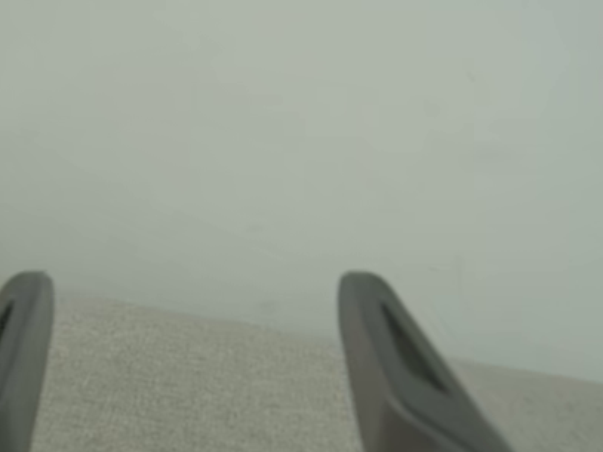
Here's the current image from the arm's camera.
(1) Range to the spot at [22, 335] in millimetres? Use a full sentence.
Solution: The range from the camera to the spot at [22, 335] is 91 mm.
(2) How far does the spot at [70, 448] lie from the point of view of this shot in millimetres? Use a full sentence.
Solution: From the lens, the spot at [70, 448] is about 281 mm away.
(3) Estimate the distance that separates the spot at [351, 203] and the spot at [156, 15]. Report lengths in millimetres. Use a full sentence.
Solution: The real-world distance between the spot at [351, 203] and the spot at [156, 15] is approximately 208 mm.
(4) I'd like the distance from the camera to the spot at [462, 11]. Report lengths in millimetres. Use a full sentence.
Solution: Relative to the camera, the spot at [462, 11] sits at a depth of 528 mm.
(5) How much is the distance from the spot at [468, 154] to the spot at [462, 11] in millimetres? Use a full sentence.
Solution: Taking depth into account, the spot at [468, 154] and the spot at [462, 11] are 105 mm apart.
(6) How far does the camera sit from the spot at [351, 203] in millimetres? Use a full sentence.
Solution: From the lens, the spot at [351, 203] is about 584 mm away.
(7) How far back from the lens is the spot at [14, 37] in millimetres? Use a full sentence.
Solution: Looking through the camera, the spot at [14, 37] is about 535 mm away.
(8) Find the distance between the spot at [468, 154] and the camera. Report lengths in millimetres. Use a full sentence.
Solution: The depth of the spot at [468, 154] is 568 mm.
